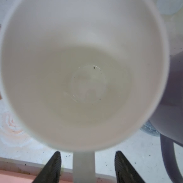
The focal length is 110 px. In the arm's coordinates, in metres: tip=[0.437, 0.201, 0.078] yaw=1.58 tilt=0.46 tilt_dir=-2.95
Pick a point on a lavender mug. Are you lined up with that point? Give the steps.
Lavender mug: at (173, 94)
Where the gripper would land: (90, 132)
Error right in the image ≈ 0.060 m
Error up in the image ≈ 0.051 m
Image right, in the arm's axes = (cos(yaw), sin(yaw)) = (cos(1.58), sin(1.58)) = (-0.009, 1.000)
Image up, in the arm's axes = (-sin(yaw), cos(yaw)) = (-1.000, -0.009)
Move = error right · image right + error up · image up = 0.060 · (-0.009, 1.000) + 0.051 · (-1.000, -0.009) = (-0.052, 0.060) m
Target = tip + move = (0.437, 0.201) + (-0.052, 0.060) = (0.385, 0.261) m
Length of the move = √((-0.052)² + 0.060²) = 0.079 m
Lined up (within 0.02 m)? 0.079 ≥ 0.02, so no
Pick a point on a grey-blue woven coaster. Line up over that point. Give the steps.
Grey-blue woven coaster: at (149, 129)
Where the gripper would land: (90, 132)
Error right in the image ≈ 0.084 m
Error up in the image ≈ 0.006 m
Image right, in the arm's axes = (cos(yaw), sin(yaw)) = (cos(1.58), sin(1.58)) = (-0.009, 1.000)
Image up, in the arm's axes = (-sin(yaw), cos(yaw)) = (-1.000, -0.009)
Move = error right · image right + error up · image up = 0.084 · (-0.009, 1.000) + 0.006 · (-1.000, -0.009) = (-0.007, 0.084) m
Target = tip + move = (0.437, 0.201) + (-0.007, 0.084) = (0.430, 0.285) m
Length of the move = √((-0.007)² + 0.084²) = 0.084 m
Already lined up (within 0.02 m)? 0.084 ≥ 0.02, so no
